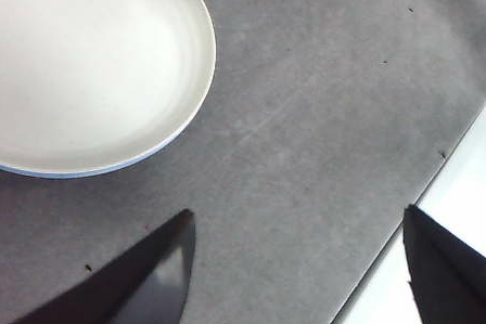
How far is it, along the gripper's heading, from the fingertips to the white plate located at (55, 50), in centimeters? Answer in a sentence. Measured along the approach axis, the fingertips are short of the white plate located at (55, 50) by 22.2 cm.
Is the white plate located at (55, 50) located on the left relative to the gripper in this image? Yes.
